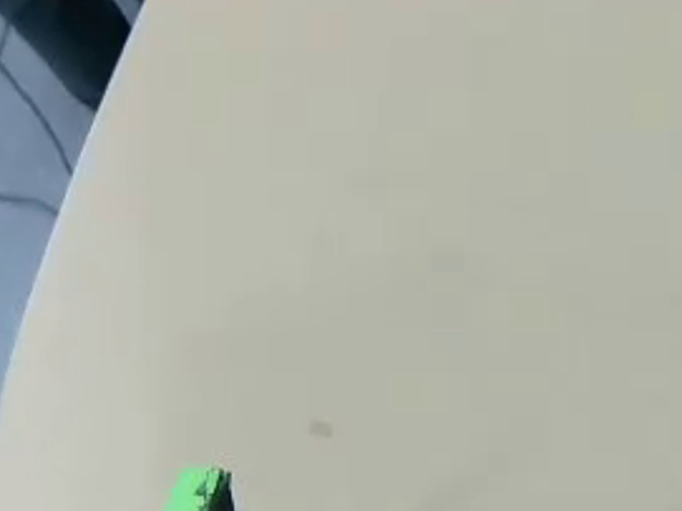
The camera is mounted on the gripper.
Q1. Find the real distance, not the image one, between point x=637, y=315 and point x=527, y=182. A rough figure will do.
A1. 99 mm

Q2. Point x=635, y=84: less than 900 mm from camera?
A2. Yep

Q3. Distance of point x=635, y=84 relative to point x=383, y=424? A rough figure will do.
A3. 248 mm

Q4. Of point x=106, y=157 and point x=383, y=424, is the latter farther from the camera?
A4. Nope

Q5. how far away is point x=527, y=182 from the camera in this shot
A rough figure will do.
A5. 505 mm

Q6. distance from camera to point x=617, y=429? A rough figure will do.
A6. 455 mm

